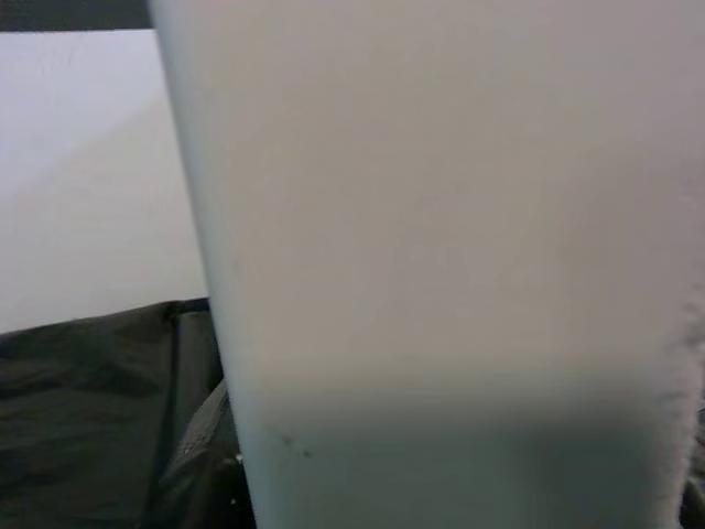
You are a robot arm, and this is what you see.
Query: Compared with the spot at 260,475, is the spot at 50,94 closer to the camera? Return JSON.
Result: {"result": false}
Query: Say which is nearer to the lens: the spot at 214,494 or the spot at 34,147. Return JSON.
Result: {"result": "spot at 214,494"}
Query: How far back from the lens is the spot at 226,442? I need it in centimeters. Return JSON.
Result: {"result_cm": 6.4}
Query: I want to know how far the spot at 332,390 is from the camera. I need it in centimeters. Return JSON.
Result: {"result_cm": 5.9}
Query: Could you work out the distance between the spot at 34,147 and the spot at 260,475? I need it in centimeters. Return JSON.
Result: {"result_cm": 56.1}
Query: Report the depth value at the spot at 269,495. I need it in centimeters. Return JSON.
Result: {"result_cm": 6.3}
